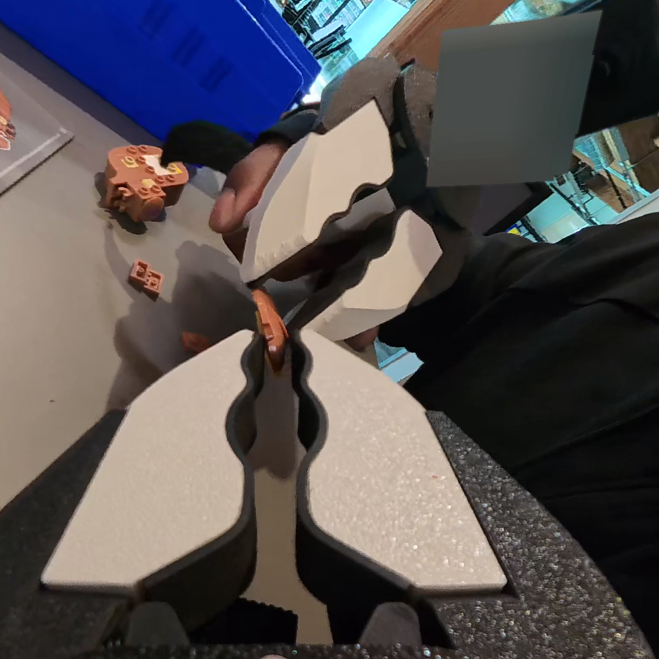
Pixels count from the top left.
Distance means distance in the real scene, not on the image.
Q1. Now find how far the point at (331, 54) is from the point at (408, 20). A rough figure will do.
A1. Roughly 365 centimeters

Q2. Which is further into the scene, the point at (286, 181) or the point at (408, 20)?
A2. The point at (408, 20)

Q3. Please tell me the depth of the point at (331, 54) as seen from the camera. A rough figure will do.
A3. Roughly 486 centimeters

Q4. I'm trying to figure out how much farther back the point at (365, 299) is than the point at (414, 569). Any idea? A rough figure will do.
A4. Roughly 10 centimeters

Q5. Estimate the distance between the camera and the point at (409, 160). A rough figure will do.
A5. Roughly 20 centimeters

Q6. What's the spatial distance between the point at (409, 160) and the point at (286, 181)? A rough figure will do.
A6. Roughly 7 centimeters

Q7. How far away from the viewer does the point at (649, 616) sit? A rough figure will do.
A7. Roughly 22 centimeters

